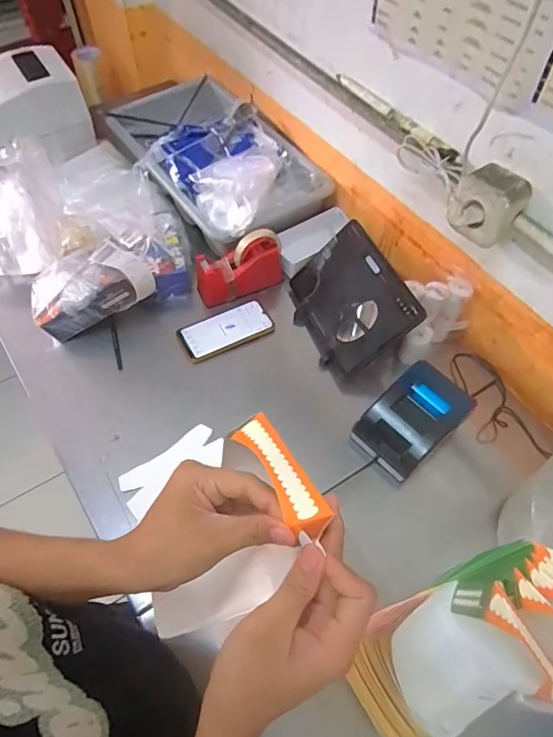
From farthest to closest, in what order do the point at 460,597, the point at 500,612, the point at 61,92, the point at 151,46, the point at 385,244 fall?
1. the point at 151,46
2. the point at 61,92
3. the point at 385,244
4. the point at 460,597
5. the point at 500,612

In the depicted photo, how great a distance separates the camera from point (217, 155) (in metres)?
1.00

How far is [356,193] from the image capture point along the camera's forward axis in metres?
0.94

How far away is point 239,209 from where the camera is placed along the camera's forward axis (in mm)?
895

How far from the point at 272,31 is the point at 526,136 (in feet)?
1.73

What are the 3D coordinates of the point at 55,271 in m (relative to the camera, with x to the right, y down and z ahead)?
(-0.389, -0.159, 0.817)

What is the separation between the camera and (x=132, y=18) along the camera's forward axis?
130.6 cm

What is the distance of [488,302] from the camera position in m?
0.76

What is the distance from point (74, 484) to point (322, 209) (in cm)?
70.1

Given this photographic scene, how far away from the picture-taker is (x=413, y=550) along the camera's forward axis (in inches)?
33.27

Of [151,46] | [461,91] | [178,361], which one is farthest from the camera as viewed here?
[151,46]

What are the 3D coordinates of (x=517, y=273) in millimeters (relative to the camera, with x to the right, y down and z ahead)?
(350, -129, 702)

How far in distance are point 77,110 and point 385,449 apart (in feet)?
3.26

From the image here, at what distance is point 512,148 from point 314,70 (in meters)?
0.40

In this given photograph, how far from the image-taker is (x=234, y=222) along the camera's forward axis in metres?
0.88

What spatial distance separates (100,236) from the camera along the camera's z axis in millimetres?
860

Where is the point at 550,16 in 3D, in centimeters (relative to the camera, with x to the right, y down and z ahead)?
(28.2, -35.4, 53.7)

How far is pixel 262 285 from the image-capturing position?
0.90m

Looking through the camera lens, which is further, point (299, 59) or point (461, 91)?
point (299, 59)

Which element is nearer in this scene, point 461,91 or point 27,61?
point 461,91

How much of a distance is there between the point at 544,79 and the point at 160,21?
1085 mm

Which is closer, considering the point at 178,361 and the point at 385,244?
the point at 178,361

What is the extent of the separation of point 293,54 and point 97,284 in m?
0.53
